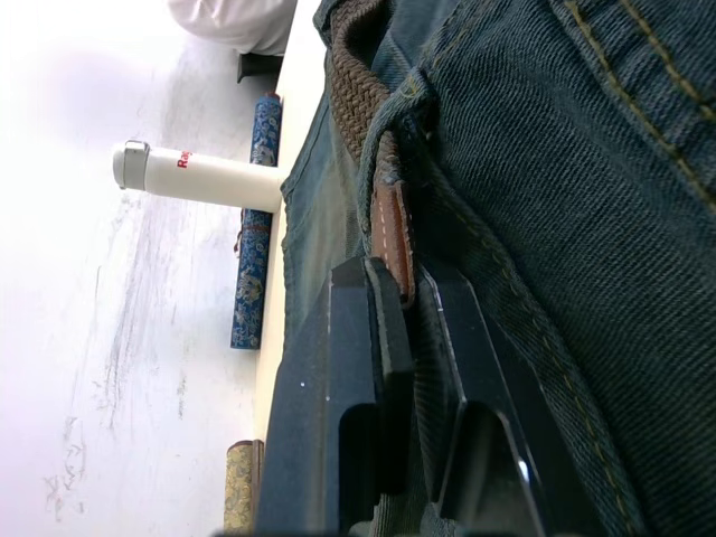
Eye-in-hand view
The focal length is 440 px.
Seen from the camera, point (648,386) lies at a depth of 67 mm.
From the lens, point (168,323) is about 658 mm away.
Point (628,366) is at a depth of 70 mm.
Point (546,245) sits 84 mm from the camera.
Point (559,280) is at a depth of 81 mm.
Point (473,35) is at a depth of 90 mm.
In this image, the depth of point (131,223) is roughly 726 mm.
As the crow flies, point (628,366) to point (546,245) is 26 mm.
